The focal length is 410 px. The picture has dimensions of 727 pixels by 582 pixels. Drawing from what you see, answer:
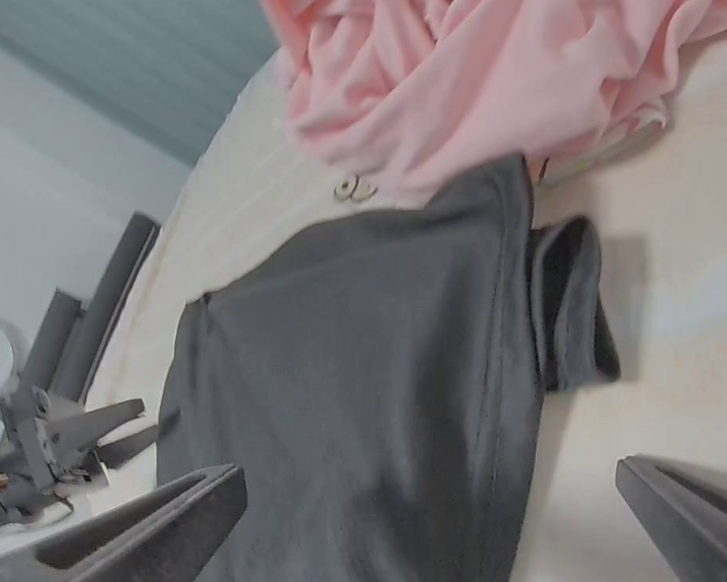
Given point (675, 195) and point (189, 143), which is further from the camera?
point (189, 143)

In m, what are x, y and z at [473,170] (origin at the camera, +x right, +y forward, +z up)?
(0.036, 0.128, 0.040)

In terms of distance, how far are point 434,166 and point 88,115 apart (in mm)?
2952

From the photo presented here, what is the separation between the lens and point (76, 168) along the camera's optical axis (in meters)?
2.236

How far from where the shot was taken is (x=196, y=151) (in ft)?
8.188

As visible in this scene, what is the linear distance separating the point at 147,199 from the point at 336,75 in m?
2.769

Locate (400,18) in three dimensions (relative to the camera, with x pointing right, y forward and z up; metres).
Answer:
(0.011, 0.130, 0.099)

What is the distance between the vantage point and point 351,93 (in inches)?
5.85

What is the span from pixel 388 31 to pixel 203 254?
496 mm

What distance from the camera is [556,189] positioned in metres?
0.134

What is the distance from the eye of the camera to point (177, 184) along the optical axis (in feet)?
8.512

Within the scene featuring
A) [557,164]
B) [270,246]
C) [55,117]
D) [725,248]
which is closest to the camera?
[725,248]

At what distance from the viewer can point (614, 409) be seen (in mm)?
91

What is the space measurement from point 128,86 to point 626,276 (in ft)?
8.812

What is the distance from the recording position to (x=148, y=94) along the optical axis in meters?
2.076

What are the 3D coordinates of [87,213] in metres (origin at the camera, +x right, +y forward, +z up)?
(-1.735, 2.299, 0.456)

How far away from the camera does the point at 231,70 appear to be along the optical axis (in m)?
1.825

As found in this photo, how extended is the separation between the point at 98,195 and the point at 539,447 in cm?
288.4

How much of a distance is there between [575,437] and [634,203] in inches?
2.84

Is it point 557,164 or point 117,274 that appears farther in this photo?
point 117,274

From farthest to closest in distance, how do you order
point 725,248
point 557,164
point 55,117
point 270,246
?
point 55,117
point 270,246
point 557,164
point 725,248

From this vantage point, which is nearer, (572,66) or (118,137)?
(572,66)

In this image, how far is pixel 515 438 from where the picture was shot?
99 millimetres
